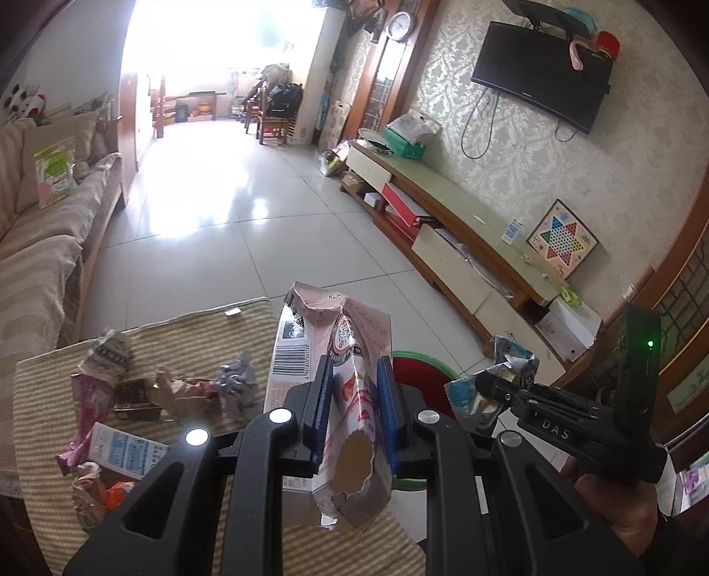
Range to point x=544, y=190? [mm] 1064 millimetres from the camera.
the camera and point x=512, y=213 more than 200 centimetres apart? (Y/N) N
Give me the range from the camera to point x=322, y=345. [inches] It's about 5.5 inches away.
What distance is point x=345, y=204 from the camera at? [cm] It's about 180.9 centimetres away.
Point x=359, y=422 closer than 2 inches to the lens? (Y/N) N
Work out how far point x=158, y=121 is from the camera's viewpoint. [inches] It's 85.5 inches away.
